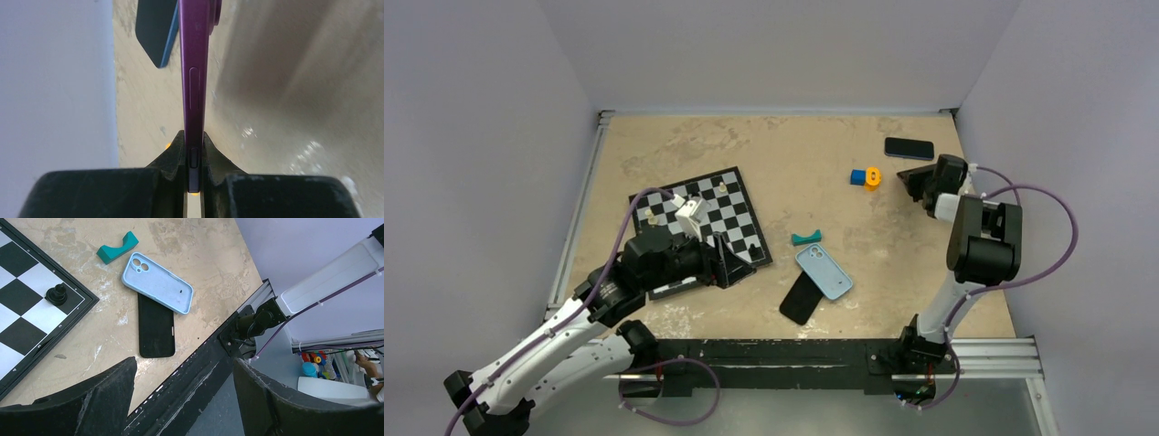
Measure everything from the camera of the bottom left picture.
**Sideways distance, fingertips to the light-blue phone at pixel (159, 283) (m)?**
Left 0.065 m

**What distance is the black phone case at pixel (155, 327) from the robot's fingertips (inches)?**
About 9.9 in

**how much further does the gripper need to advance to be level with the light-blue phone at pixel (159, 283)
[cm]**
About 25.3 cm

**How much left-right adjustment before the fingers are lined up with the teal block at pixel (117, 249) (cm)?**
Left 12.7 cm

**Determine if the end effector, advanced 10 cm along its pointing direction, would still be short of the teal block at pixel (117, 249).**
Yes

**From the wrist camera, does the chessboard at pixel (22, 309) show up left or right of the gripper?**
Left

